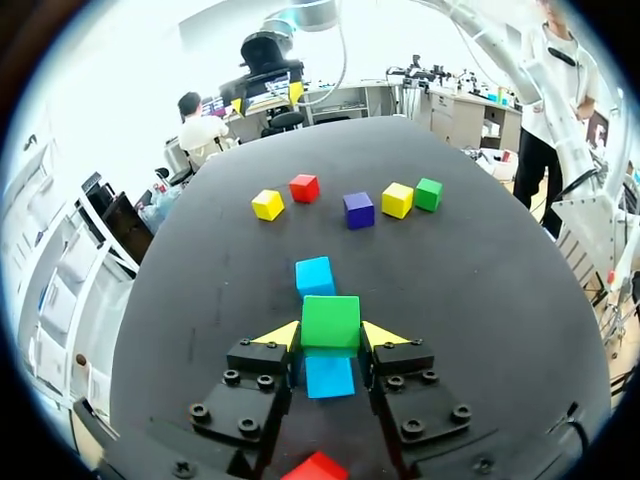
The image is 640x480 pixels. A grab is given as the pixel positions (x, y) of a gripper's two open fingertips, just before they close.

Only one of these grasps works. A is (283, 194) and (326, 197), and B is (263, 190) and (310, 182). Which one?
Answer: A

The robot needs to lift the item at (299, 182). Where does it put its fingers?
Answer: [[281, 195], [332, 188]]

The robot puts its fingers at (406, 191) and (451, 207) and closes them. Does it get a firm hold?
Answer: Yes

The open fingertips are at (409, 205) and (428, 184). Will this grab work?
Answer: No

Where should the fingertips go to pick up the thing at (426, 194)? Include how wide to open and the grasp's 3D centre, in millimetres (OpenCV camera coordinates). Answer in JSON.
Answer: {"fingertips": [[403, 190], [453, 211]], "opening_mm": 79, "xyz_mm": [134, -61, 262]}

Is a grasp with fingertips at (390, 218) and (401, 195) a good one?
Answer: Yes

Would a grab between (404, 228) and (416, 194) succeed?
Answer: No

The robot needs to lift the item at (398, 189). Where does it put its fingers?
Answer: [[380, 199], [415, 213]]

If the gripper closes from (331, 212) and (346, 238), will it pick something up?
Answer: No

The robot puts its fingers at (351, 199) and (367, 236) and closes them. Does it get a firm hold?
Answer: Yes

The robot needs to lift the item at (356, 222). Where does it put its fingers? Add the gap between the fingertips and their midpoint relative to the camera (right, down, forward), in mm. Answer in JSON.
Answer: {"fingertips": [[337, 220], [378, 211]], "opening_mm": 52, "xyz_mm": [36, -35, 258]}

